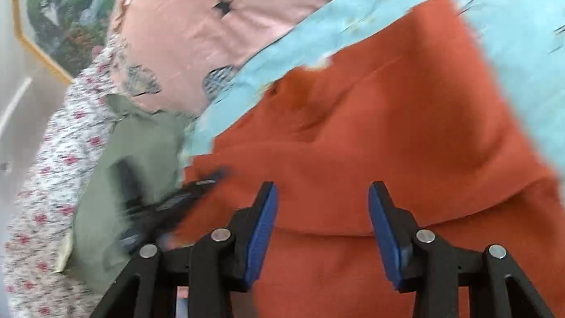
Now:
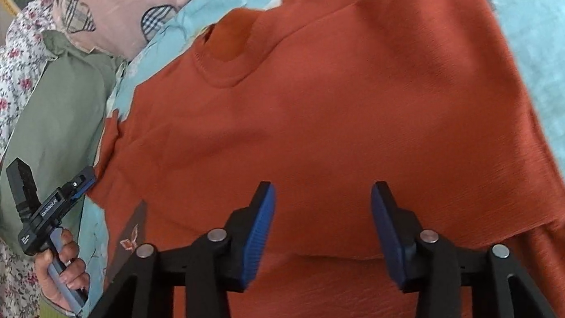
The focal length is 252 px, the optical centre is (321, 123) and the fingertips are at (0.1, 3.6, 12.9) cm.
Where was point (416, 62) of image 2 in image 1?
[429, 103]
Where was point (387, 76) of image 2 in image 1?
[409, 116]
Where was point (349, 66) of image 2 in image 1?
[384, 111]
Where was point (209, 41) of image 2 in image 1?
[279, 95]
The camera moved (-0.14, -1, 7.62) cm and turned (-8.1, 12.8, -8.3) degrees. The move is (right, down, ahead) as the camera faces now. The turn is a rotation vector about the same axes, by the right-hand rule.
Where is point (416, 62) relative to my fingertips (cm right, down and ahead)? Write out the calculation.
In image 1: (429, 103)
Lens distortion: too large to triangulate
Depth ≈ 14.9 cm
Right of the camera ≈ 6.1 cm
Down from the camera ≈ -3.9 cm
Offset = (right, down, depth) - fingertips = (6.1, -3.9, 14.9) - (0.1, 3.6, 12.9) = (6.0, -7.5, 2.0) cm
Would closing now pinch that exact spot? no
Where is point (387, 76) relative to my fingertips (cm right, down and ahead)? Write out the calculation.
In image 1: (409, 116)
Lens distortion: too large to triangulate
Depth ≈ 15.7 cm
Right of the camera ≈ 4.3 cm
Down from the camera ≈ -3.1 cm
Offset = (right, down, depth) - fingertips = (4.3, -3.1, 15.7) - (0.1, 3.6, 12.9) = (4.2, -6.7, 2.8) cm
Would closing now pinch that exact spot? no
